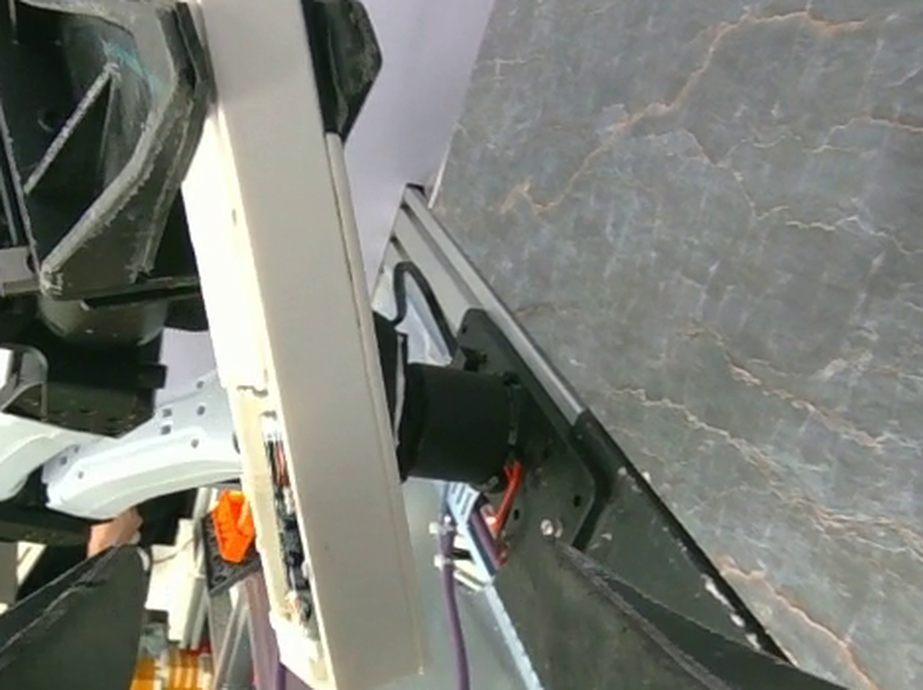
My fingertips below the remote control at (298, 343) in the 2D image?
Yes.
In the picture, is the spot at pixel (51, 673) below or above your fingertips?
Below.
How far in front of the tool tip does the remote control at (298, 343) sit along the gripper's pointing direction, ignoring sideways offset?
1.0 inches.
